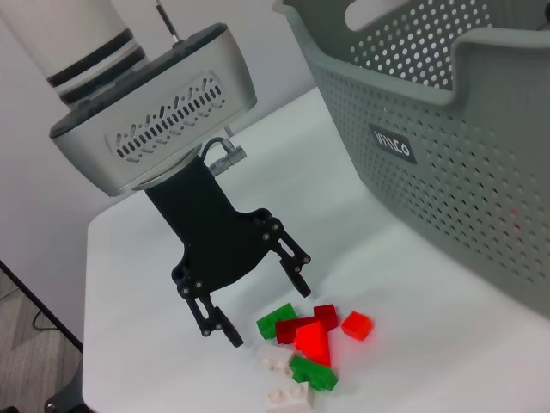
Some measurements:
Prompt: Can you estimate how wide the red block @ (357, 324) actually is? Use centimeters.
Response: 1.8

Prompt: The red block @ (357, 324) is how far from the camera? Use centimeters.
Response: 37.0

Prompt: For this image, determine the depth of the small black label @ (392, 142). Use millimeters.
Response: 355

